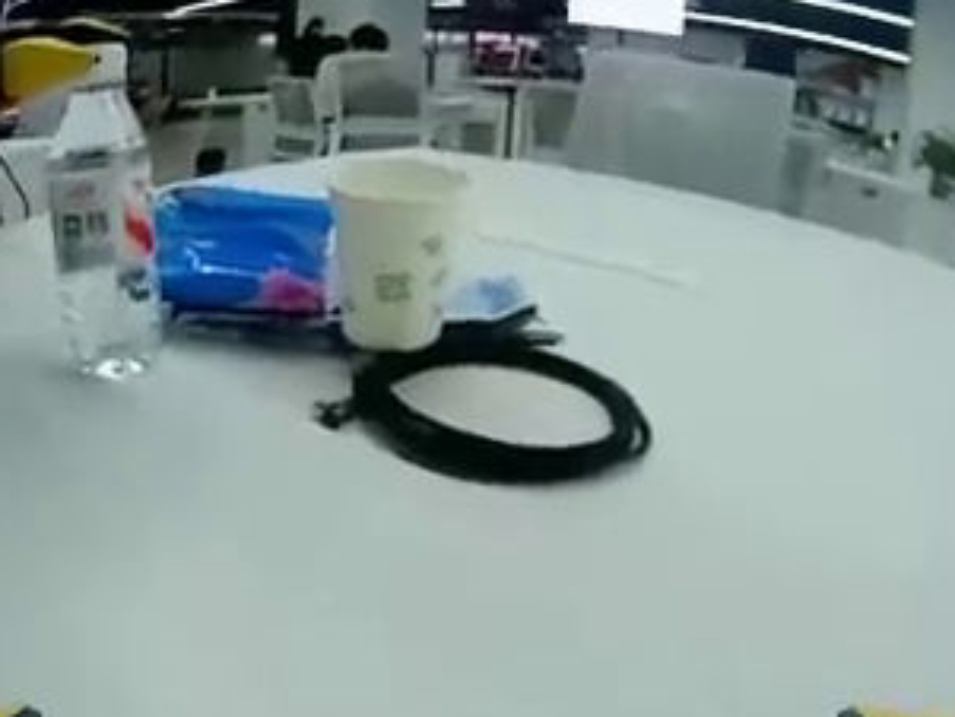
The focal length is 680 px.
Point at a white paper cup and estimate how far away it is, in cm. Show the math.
Pixel: (398, 204)
Opposite edges: (337, 255), (452, 255)
Size in the image = 452 - 337 = 115 px
Physical size ≈ 5.4 cm
Depth = focal length × physical size / size in the image = 680 × 5.4 / 115 = 31.9 cm
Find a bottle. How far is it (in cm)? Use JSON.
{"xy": [99, 169], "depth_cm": 29.8}
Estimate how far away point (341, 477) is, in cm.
27.5
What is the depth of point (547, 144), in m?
2.506
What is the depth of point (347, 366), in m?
0.372
